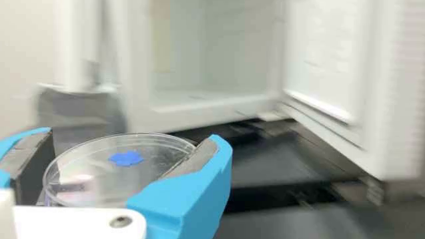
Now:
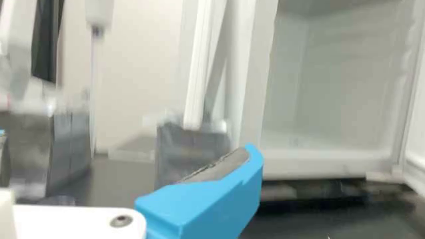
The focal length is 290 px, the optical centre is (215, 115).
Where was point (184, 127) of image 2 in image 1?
[64, 93]
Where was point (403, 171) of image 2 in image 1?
[286, 106]
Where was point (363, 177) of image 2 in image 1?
[254, 118]
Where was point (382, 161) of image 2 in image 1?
[269, 101]
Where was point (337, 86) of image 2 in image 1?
[230, 39]
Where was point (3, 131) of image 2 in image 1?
out of view
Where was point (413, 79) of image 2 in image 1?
[285, 25]
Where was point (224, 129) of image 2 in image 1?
[109, 90]
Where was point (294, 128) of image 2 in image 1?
[201, 85]
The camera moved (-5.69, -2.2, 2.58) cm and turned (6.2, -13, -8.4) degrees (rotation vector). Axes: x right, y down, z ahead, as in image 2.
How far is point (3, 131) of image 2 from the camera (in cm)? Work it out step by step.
Match in image 1: out of view, so can't triangulate
Estimated depth: about 39.5 cm
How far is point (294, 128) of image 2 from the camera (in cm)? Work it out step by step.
Match in image 1: (201, 85)
Lens distortion: small
Without the rotation = (201, 85) rotated by (-6.2, 13, 8.4) degrees = (269, 119)
Shift in x = 269 - 294 = -25 px
Pixels from centre = 269 - 215 = 54 px
Depth = (focal length * move right - pixels from centre * move ahead) / shift = (290 * (-5.69) - 54 * 2.58) / (-25) = (-1650.1 - 139.32) / (-25) = -1789.42 / (-25) = 71.6 cm
